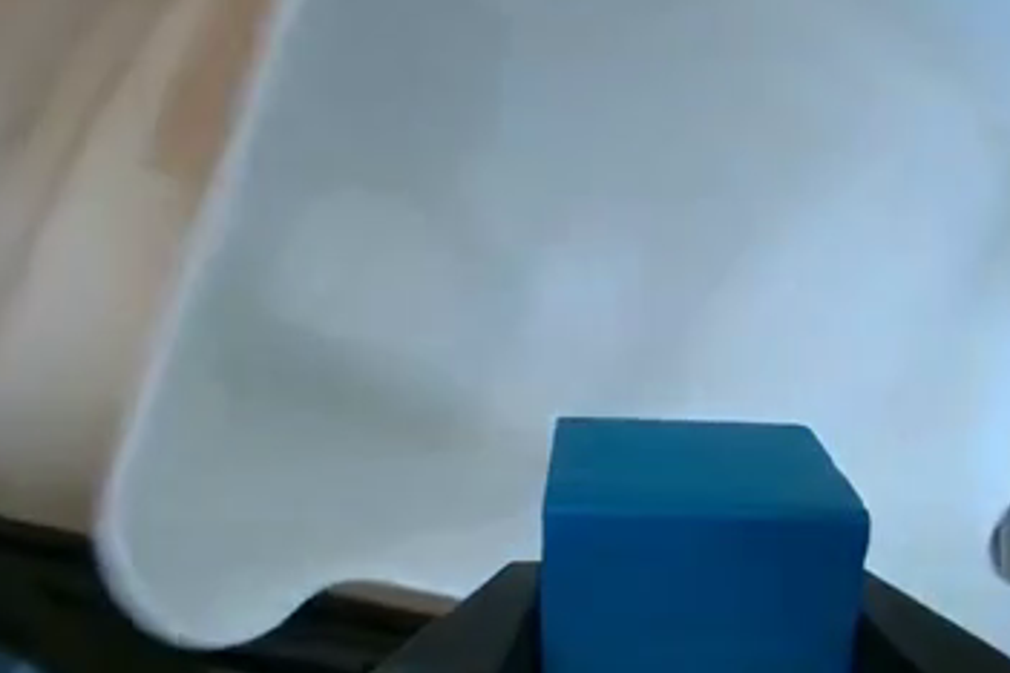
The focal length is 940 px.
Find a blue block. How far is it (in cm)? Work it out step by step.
Pixel: (700, 599)
Endpoints: (542, 595), (861, 607)
Apparent span = √((861 − 542)² + (607 − 595)²) = 319 px
True span ≈ 3.1 cm
Distance = focal length × true span ÷ apparent span = 940 × 3.1 ÷ 319 = 9.1 cm
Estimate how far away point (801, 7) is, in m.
0.198
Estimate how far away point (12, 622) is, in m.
0.182
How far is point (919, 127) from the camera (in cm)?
22.2
